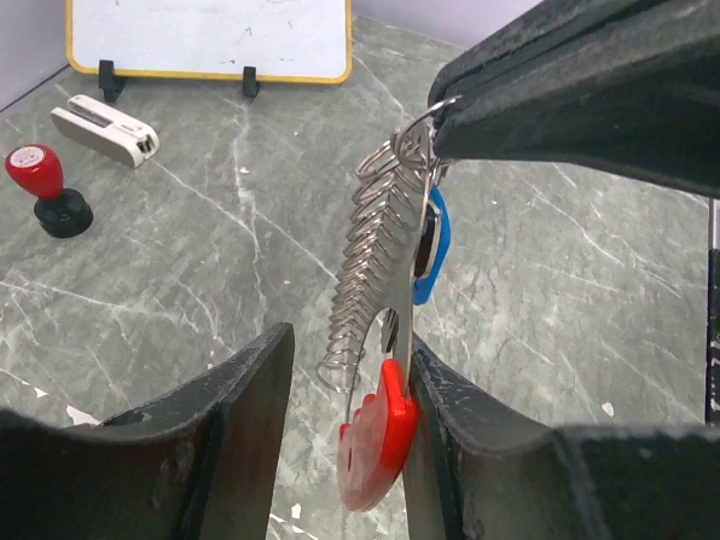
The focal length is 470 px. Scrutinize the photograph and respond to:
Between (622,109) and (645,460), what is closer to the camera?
(645,460)

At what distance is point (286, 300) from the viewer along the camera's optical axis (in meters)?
0.390

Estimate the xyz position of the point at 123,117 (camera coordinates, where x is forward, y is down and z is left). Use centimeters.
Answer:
(46.1, -14.8, 23.0)

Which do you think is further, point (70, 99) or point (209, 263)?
point (70, 99)

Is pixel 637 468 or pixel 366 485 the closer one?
pixel 637 468

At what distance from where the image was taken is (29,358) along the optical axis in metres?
0.344

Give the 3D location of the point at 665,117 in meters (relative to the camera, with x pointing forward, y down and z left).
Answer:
(0.081, -0.026, -0.052)

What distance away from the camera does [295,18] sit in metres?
0.529

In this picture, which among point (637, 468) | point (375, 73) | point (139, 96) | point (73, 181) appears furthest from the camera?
point (375, 73)

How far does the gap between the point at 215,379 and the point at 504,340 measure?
32.6 centimetres

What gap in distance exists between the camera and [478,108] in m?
0.078

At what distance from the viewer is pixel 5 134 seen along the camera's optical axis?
474 mm

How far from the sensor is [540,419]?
1.140ft

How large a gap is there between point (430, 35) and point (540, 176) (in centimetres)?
32.8

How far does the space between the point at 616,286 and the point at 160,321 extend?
39.5 centimetres

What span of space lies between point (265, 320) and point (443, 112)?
315 mm

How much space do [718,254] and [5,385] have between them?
62.1 centimetres

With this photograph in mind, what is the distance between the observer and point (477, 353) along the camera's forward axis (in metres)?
0.376

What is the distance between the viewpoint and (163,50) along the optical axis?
0.507 metres

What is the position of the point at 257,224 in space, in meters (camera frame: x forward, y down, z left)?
(0.433, -0.042, 0.093)

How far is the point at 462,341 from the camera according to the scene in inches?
15.00

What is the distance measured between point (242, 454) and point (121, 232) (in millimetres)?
386

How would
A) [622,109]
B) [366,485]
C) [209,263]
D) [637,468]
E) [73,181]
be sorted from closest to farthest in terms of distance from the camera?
[637,468], [622,109], [366,485], [209,263], [73,181]
